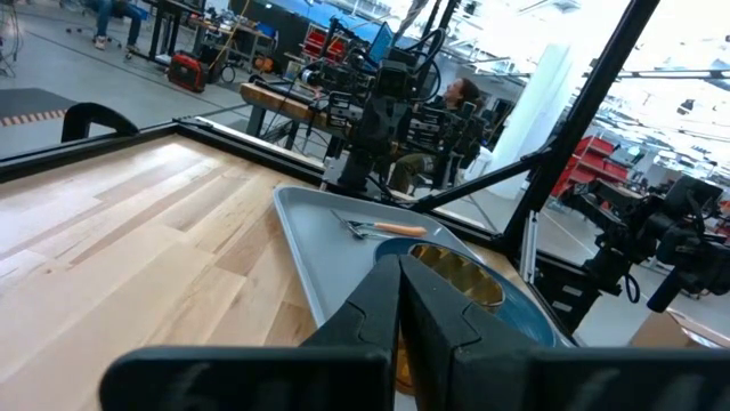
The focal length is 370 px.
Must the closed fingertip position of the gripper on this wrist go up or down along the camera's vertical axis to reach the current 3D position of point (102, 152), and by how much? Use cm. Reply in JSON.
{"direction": "up", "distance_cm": 10.2}

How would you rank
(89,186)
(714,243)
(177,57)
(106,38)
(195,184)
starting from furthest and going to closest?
(106,38) > (177,57) > (714,243) > (195,184) > (89,186)

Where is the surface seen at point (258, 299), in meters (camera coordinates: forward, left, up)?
(0.378, 0.112, -0.093)

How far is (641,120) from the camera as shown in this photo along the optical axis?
473.6 centimetres

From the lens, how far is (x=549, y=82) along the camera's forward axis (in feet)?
15.752

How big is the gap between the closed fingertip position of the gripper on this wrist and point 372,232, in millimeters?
529

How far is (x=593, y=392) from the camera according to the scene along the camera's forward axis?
3.6 cm

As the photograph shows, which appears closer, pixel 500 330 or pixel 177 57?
pixel 500 330

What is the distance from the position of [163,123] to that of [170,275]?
46.5cm

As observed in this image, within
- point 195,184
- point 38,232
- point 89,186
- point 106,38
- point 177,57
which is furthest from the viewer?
point 106,38

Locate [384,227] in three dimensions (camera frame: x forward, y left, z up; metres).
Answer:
(0.663, -0.031, -0.034)

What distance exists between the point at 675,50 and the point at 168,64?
648.9cm

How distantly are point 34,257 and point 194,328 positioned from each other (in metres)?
0.154

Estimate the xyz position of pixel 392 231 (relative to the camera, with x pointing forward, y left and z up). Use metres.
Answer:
(0.669, -0.046, -0.040)

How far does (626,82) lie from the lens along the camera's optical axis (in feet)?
15.463

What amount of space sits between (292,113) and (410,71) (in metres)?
1.249

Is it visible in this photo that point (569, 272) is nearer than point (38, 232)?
No

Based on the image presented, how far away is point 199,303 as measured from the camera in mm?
343

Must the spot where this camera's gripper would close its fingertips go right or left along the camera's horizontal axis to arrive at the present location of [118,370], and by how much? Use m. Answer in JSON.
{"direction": "left", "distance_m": 0.034}

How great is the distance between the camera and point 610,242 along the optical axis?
82.1 cm

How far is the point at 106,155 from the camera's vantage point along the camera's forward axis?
21.10 inches

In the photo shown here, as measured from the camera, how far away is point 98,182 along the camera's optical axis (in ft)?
1.523

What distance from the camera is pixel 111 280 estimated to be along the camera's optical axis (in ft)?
1.073

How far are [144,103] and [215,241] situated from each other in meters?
4.119

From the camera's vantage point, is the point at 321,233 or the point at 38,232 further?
the point at 321,233

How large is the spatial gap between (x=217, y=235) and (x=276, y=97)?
144.9 cm

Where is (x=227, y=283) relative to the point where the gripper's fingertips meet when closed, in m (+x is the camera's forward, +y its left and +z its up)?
(0.273, 0.155, -0.059)
